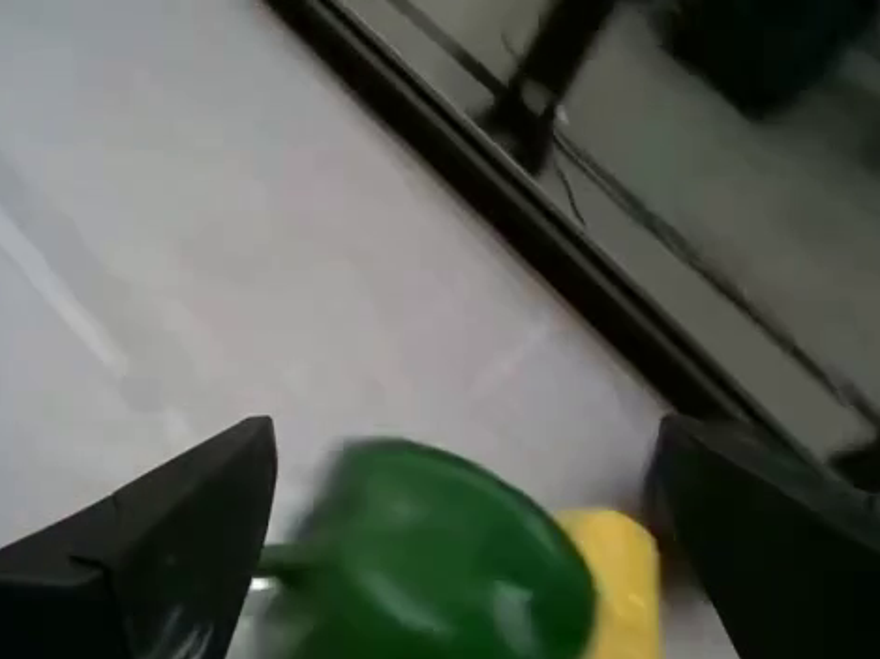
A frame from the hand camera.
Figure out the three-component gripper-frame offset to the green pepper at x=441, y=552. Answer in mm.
left 3 millimeters; down 37 millimeters; forward 16 millimeters
